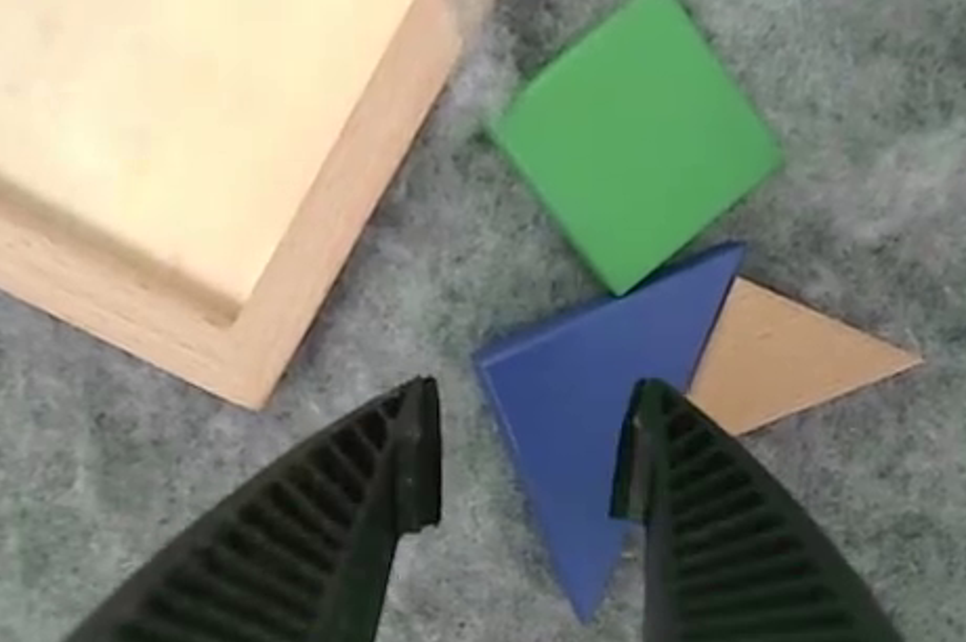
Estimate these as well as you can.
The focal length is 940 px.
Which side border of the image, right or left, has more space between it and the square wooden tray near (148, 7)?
right

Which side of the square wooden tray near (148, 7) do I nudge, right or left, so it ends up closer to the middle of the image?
left

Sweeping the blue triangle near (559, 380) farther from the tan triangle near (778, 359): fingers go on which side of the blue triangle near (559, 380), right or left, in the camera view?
right

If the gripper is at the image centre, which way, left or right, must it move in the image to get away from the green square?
left

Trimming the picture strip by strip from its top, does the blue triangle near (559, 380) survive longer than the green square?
yes

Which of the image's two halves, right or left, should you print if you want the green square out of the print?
left

